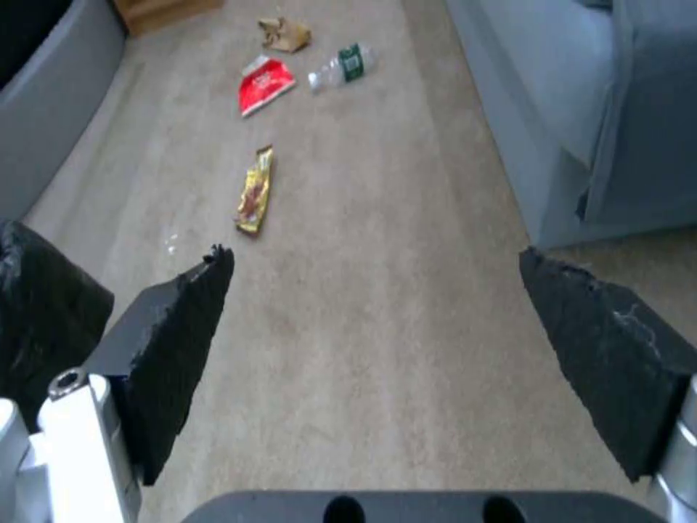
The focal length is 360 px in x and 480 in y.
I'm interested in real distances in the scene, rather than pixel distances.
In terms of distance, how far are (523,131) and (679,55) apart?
0.237 meters

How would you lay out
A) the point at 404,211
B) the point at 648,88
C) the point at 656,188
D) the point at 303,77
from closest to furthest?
the point at 648,88
the point at 656,188
the point at 404,211
the point at 303,77

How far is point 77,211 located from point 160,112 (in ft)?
1.081

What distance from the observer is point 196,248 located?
77.5cm

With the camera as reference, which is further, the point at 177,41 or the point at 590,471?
the point at 177,41

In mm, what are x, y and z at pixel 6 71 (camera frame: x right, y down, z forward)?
(-970, -408, 997)

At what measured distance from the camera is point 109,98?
123.7cm

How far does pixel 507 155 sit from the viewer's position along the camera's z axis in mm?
652

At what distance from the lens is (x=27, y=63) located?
3.420ft

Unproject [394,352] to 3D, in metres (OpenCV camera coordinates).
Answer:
(0.072, 0.106, 0.560)

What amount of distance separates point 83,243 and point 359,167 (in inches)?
27.54

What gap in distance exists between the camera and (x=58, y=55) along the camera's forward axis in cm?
109.5

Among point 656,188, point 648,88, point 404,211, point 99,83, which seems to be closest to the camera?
point 648,88

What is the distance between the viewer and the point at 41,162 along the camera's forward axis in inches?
40.23

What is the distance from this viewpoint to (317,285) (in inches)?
25.80

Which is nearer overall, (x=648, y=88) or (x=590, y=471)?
(x=648, y=88)

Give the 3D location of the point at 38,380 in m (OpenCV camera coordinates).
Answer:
(-0.384, 0.109, 0.433)

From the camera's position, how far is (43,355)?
43.6cm

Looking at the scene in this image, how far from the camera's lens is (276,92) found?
983 millimetres

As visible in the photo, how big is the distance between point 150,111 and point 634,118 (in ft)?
4.045

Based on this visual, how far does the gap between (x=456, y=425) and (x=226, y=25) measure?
132.7cm

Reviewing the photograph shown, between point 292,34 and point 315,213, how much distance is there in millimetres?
561

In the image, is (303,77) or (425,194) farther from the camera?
(303,77)
